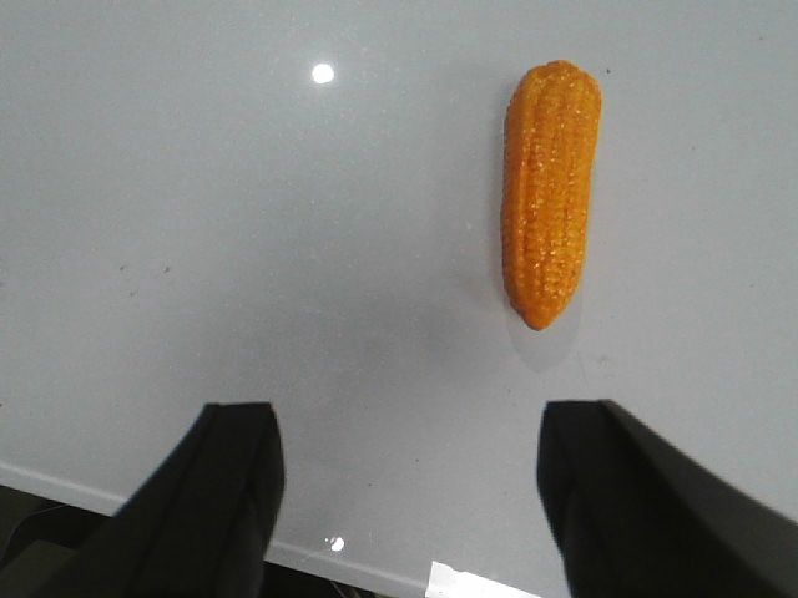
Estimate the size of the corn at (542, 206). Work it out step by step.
Real size ≈ 13.5 cm
Edges: (530, 326), (558, 61)
Apparent size = √((558 - 530)² + (326 - 61)²) = 266 px
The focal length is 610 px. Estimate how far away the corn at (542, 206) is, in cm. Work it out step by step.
Depth = focal length × real size / apparent size = 610 × 13.5 / 266 = 31.0 cm
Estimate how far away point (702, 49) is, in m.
0.36
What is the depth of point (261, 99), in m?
0.35
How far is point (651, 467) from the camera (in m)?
0.09
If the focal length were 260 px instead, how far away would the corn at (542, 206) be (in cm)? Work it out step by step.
Depth = focal length × real size / apparent size = 260 × 13.5 / 266 = 13.2 cm
